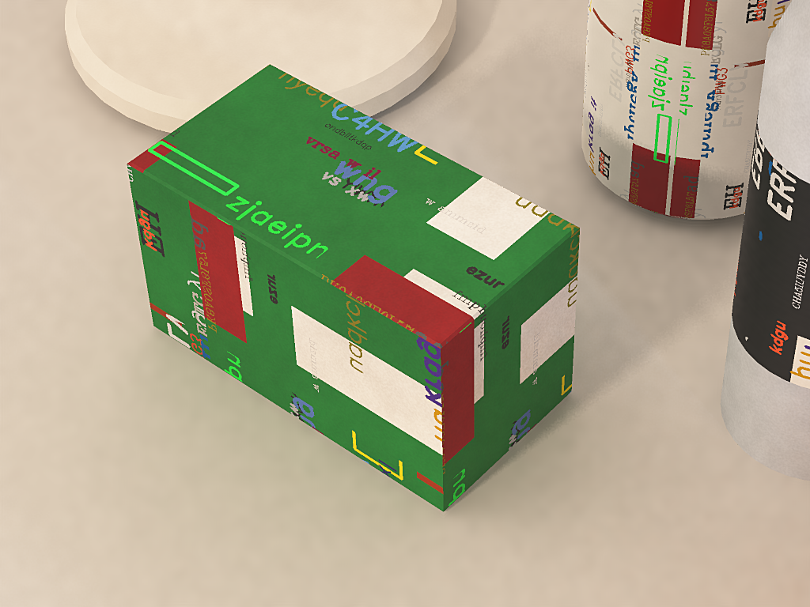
1. I need the actual distance from the surface at (576, 27) to the box at (359, 280), not the on-screen one.
0.242 meters
2. I need the actual distance from the surface at (733, 263) to the surface at (703, 227), not the on-screen one.
0.020 meters
3. I need the actual distance from the surface at (509, 282) to the surface at (258, 134), not the on-screen one.
0.102 meters
4. I need the actual distance from the surface at (758, 478) to the surface at (160, 216), not the on-screen one.
0.201 meters
5. For this photo, is the surface at (160, 216) or the surface at (576, 27) closer to the camera?
the surface at (160, 216)
6. How far is the box at (359, 280) from me, looking through this camera?
0.555 meters
7. Estimate how far from the lens the surface at (758, 478) is.
0.593 meters
8. Who's farther from the camera here, the surface at (703, 227) or the surface at (509, 282)?
the surface at (703, 227)
